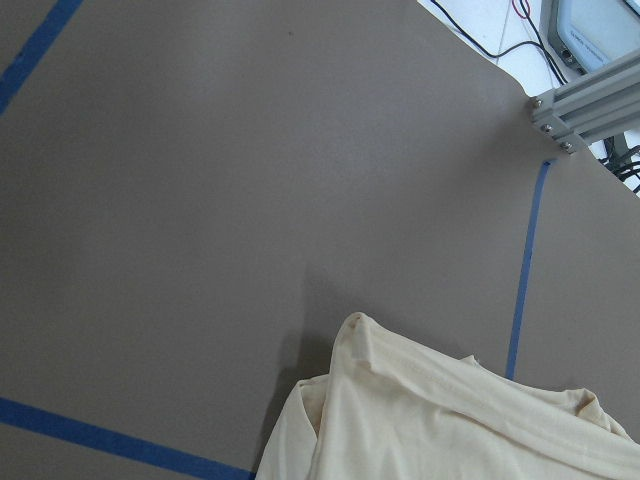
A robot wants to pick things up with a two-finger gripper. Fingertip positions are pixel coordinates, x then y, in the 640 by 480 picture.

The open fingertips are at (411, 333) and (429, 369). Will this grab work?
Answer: No

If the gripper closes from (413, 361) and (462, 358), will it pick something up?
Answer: No

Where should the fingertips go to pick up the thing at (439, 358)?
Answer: [[416, 371], [425, 331]]

